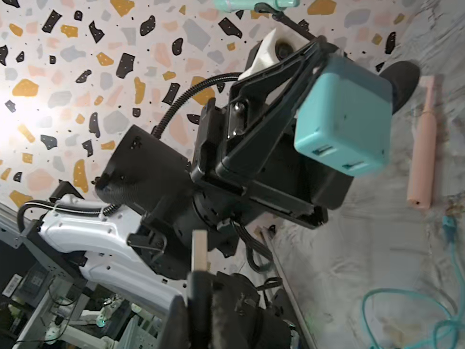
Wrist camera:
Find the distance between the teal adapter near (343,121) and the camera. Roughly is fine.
roughly 0.15 m
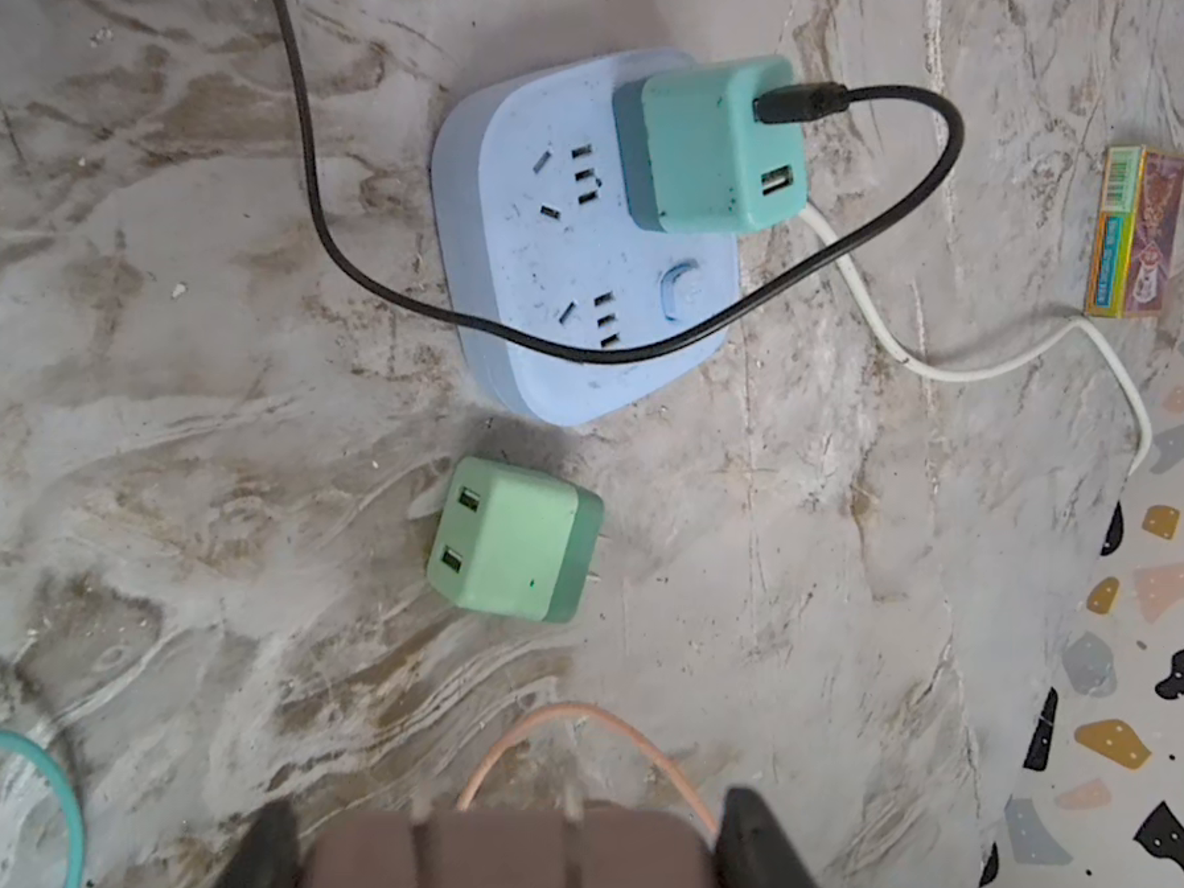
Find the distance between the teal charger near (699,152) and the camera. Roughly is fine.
roughly 0.23 m
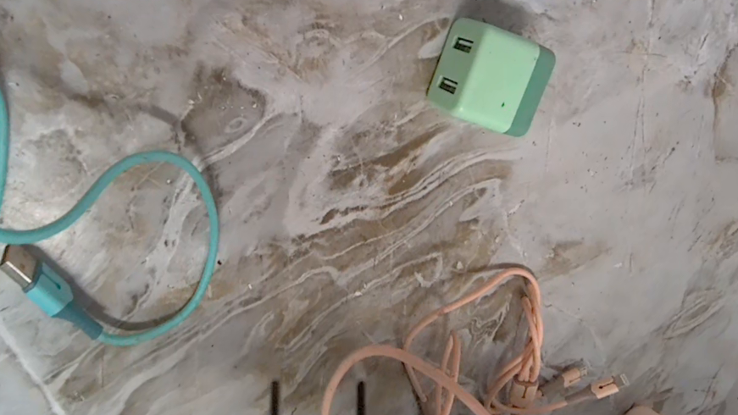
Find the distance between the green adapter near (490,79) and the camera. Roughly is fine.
roughly 0.25 m
